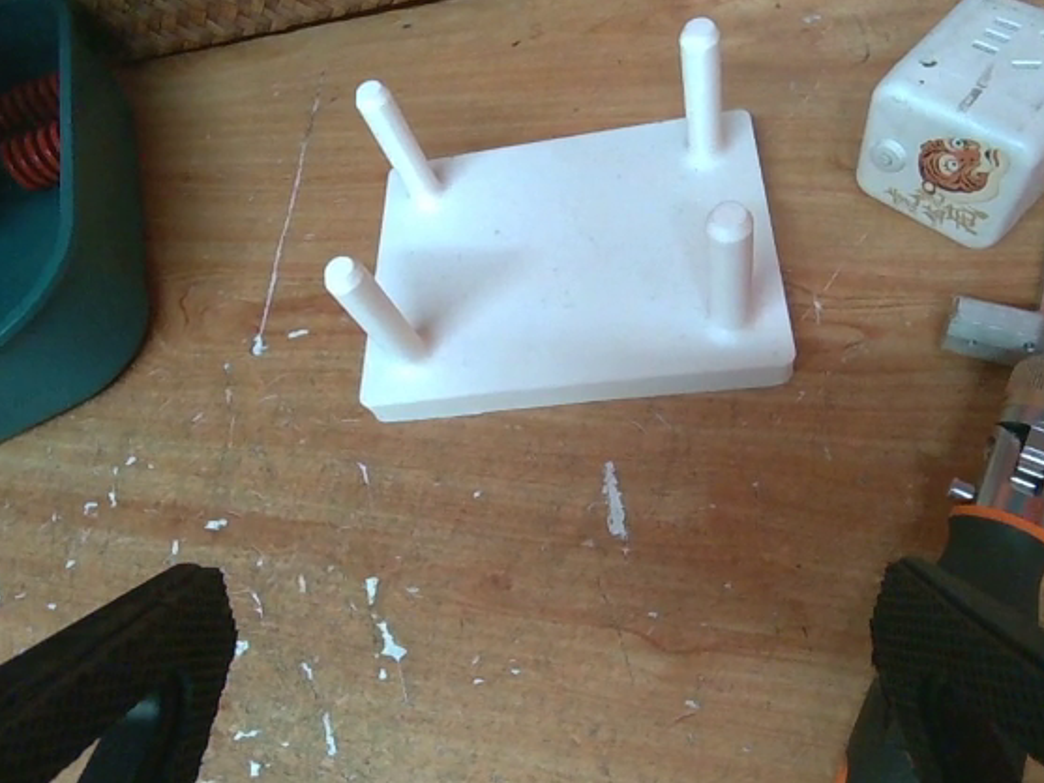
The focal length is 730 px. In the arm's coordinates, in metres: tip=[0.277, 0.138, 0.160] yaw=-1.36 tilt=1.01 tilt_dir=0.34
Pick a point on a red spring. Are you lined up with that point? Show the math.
Red spring: at (29, 152)
Where the gripper would land if lowered straight down: (654, 694)
Error right in the image ≈ -0.303 m
Error up in the image ≈ 0.255 m
Image right, in the arm's axes = (cos(yaw), sin(yaw)) = (cos(-1.36), sin(-1.36)) = (0.209, -0.978)
Image up, in the arm's axes = (-sin(yaw), cos(yaw)) = (0.978, 0.209)
Move = error right · image right + error up · image up = -0.303 · (0.209, -0.978) + 0.255 · (0.978, 0.209) = (0.186, 0.350) m
Goal = tip + move = (0.277, 0.138) + (0.186, 0.350) = (0.463, 0.488) m
Distance to move = √(0.186² + 0.350²) = 0.396 m
Lined up (within 0.02 m)? 0.396 ≥ 0.02, so no
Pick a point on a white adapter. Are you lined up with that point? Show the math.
White adapter: at (983, 115)
Where the gripper would land if lowered straight down: (654, 694)
Error right in the image ≈ 0.118 m
Error up in the image ≈ 0.157 m
Image right, in the arm's axes = (cos(yaw), sin(yaw)) = (cos(-1.36), sin(-1.36)) = (0.209, -0.978)
Image up, in the arm's axes = (-sin(yaw), cos(yaw)) = (0.978, 0.209)
Move = error right · image right + error up · image up = 0.118 · (0.209, -0.978) + 0.157 · (0.978, 0.209) = (0.178, -0.083) m
Goal = tip + move = (0.277, 0.138) + (0.178, -0.083) = (0.455, 0.055) m
Distance to move = √(0.178² + (-0.083)²) = 0.196 m
Lined up (within 0.02 m)? 0.196 ≥ 0.02, so no
